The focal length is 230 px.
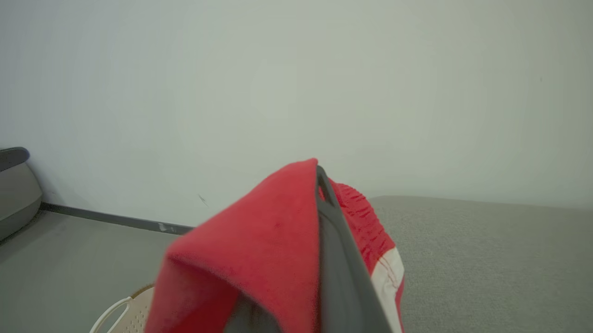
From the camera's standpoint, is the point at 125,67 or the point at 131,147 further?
the point at 131,147

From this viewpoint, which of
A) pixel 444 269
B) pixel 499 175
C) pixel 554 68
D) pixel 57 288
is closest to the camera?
pixel 444 269

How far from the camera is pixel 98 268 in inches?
27.75

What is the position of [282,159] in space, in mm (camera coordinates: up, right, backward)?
(16, -40, -618)

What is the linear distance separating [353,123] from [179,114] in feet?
1.513

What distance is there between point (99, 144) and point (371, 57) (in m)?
0.851

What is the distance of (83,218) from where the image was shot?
3.005ft

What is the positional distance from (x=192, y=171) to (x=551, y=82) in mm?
875

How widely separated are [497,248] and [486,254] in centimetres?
2.6

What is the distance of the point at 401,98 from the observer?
491 millimetres

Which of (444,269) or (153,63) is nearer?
(444,269)

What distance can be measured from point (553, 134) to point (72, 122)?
1.285 meters

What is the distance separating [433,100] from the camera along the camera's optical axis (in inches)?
18.85

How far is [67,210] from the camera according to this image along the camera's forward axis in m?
0.932

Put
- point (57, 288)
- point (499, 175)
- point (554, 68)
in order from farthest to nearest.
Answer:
point (57, 288) → point (499, 175) → point (554, 68)

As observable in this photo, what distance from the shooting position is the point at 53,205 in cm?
94.2

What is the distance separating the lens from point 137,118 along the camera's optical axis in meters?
0.655

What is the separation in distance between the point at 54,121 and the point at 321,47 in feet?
2.953

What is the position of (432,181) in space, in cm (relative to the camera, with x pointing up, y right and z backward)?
(-4.0, 32.9, -56.0)

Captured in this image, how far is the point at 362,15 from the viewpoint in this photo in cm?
43.6

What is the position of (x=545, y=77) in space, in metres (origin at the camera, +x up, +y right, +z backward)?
(0.168, 0.472, -0.418)

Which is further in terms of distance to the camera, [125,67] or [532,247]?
[125,67]

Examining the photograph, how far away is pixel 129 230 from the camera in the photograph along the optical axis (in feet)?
2.820
